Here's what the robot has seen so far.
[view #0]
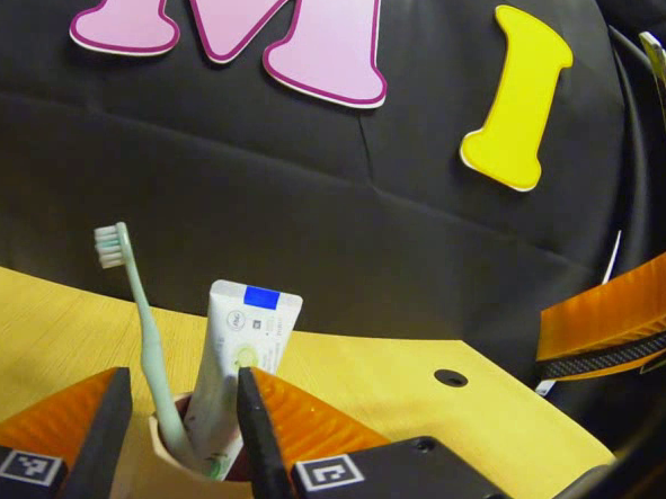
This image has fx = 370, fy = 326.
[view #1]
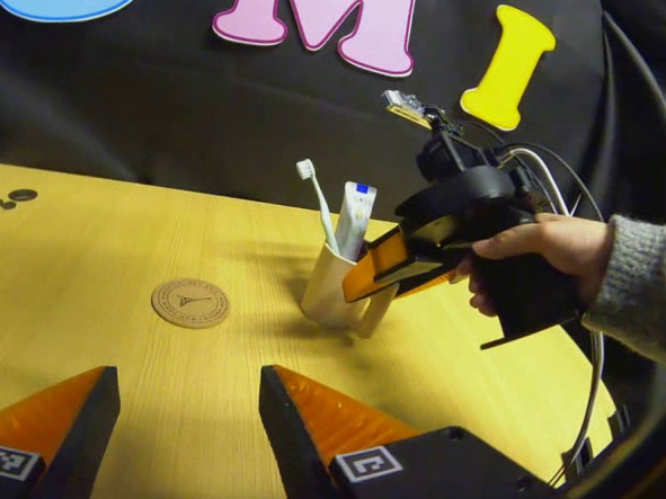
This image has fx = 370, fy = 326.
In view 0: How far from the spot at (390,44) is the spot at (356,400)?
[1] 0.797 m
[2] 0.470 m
2
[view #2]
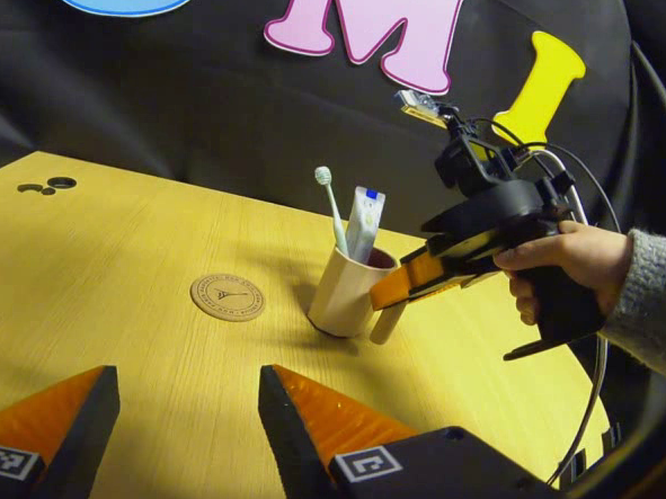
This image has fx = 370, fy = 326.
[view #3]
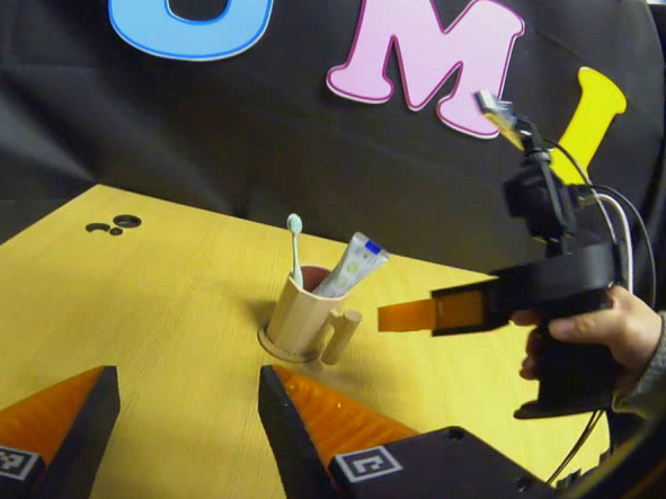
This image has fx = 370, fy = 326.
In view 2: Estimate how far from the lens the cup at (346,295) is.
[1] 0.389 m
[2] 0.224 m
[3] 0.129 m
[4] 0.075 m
1
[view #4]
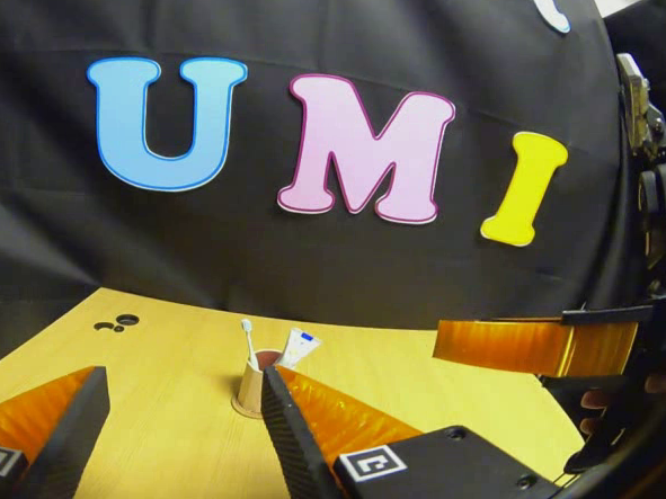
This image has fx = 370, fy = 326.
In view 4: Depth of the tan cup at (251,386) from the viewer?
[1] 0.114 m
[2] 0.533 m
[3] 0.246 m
2
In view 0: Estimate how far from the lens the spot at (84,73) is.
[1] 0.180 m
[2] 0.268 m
2
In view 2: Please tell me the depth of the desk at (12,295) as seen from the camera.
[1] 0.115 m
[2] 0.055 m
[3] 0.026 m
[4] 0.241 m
4
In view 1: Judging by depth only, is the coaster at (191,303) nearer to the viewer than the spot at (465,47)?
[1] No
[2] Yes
2
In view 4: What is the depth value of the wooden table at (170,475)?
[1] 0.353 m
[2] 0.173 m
1
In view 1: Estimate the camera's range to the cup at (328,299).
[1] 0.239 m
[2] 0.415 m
2
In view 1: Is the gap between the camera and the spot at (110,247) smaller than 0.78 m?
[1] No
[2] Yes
2
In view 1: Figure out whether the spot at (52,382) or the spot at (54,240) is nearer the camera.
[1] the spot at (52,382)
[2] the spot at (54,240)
1
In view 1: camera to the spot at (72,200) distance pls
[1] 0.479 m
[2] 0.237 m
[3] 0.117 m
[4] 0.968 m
1
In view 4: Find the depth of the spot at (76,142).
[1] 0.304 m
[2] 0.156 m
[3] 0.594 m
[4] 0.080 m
3
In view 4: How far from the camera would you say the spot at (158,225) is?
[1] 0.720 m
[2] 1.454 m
1
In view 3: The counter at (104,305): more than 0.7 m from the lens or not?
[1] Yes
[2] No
2
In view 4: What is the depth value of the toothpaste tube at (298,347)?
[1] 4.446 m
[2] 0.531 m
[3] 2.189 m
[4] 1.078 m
2
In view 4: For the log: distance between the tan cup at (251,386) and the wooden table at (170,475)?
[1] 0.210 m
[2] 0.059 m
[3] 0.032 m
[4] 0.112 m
1
